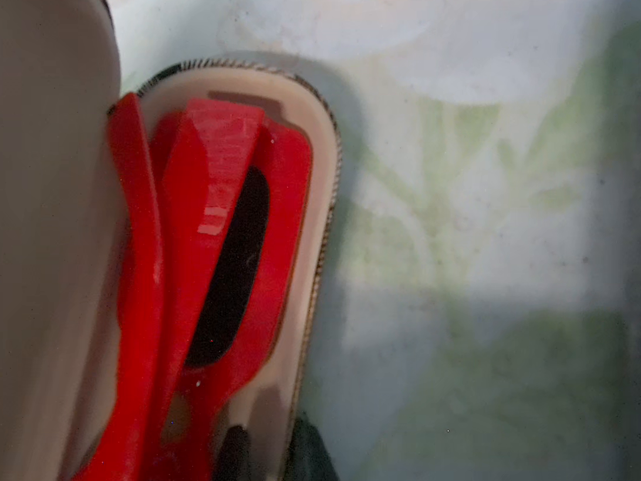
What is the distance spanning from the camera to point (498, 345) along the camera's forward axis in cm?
10.0

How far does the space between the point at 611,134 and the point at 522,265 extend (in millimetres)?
35

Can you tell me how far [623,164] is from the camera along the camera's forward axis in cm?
10.0

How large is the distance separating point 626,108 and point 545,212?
0.095 ft

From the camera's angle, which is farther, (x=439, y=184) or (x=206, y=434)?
(x=439, y=184)

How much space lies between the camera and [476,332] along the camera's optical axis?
3.97 inches

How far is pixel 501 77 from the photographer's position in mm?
107

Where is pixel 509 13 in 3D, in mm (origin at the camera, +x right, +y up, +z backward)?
(49, 56, -108)

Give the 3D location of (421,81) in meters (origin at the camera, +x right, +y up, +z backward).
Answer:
(0.027, 0.041, -0.110)

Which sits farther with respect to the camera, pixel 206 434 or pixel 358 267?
pixel 358 267

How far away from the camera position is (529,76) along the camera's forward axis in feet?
0.35

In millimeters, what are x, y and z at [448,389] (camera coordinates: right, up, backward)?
(29, -32, -100)

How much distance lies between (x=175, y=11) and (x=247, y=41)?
0.100 ft

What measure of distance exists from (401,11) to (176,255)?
0.09 m

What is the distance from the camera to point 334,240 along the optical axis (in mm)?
108

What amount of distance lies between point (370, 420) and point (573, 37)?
0.333 ft

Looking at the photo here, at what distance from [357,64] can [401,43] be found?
0.01 metres

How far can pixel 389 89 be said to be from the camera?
0.363ft

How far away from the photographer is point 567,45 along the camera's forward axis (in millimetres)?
105

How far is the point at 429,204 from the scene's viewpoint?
0.11m
